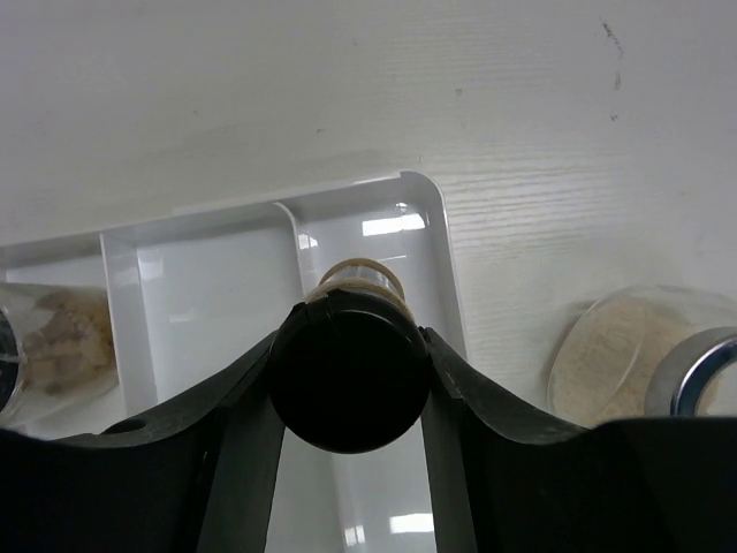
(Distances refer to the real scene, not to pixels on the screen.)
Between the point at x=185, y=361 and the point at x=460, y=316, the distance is 6.2 inches.
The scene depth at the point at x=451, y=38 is 10.7 inches.
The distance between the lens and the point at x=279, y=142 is 10.6 inches.
